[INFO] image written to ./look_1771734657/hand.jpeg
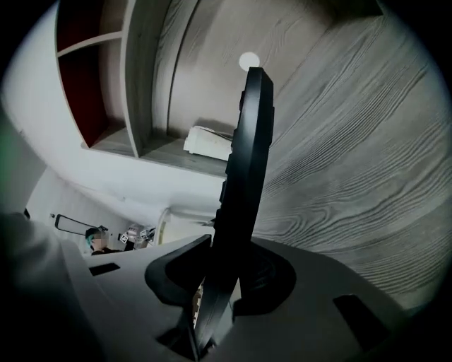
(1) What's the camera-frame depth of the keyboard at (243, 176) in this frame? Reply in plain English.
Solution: From where the picture was taken, the keyboard at (243, 176) is about 7.3cm away.
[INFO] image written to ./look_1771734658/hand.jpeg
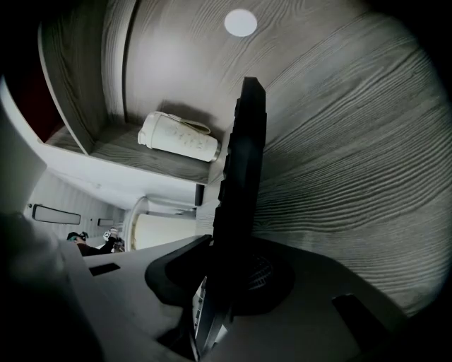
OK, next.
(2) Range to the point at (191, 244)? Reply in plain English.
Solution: The distance from the camera to the point at (191, 244) is 7.7cm.
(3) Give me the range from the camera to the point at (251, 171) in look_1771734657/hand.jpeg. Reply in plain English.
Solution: The distance from the camera to the point at (251, 171) in look_1771734657/hand.jpeg is 7.3cm.
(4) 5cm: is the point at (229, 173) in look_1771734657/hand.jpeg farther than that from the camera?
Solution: yep
